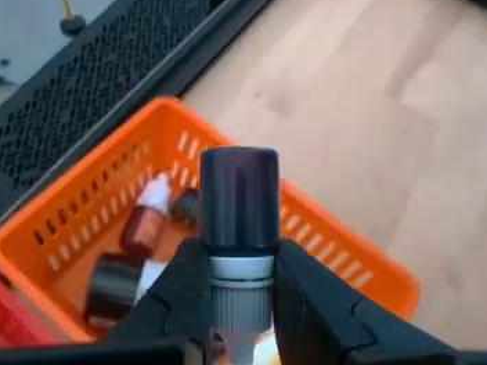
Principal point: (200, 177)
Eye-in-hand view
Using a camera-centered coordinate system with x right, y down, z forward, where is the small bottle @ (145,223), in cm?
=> (-2.8, 2.3, 22.9)
